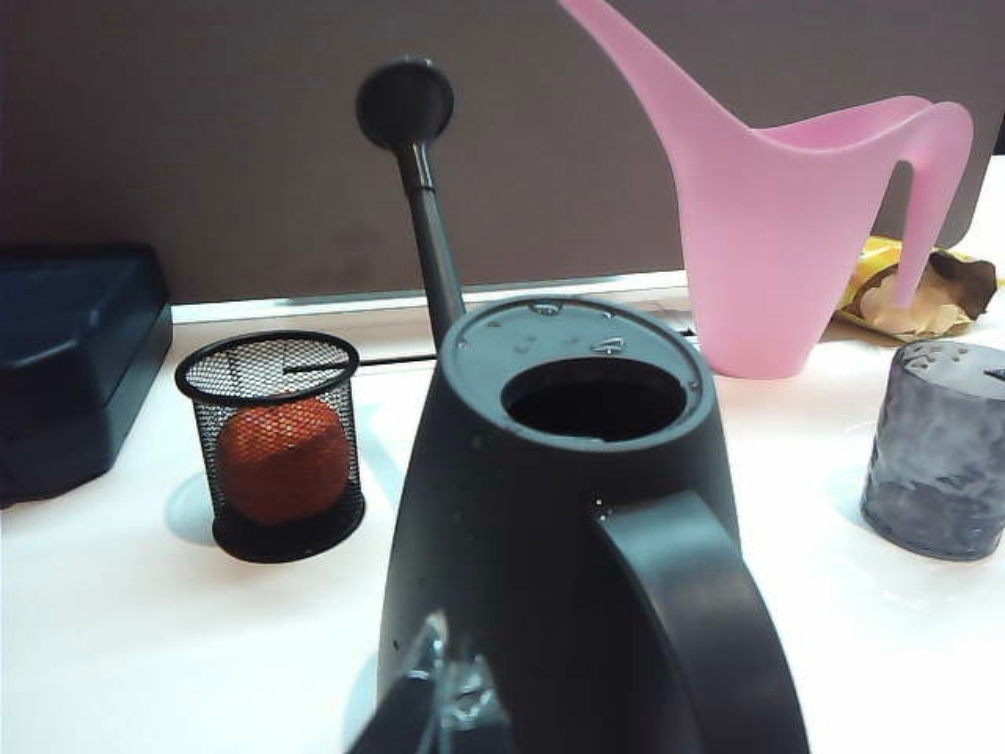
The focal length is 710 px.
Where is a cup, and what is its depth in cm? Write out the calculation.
Pixel: (933, 498)
Opposite edges: (933, 341), (933, 556)
Size in the image = 556 − 341 = 215 px
Physical size ≈ 11.8 cm
Depth = focal length × physical size ÷ size in the image = 710 × 11.8 ÷ 215 = 39.0 cm
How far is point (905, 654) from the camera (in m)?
0.32
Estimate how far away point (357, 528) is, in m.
0.40
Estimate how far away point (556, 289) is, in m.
0.75
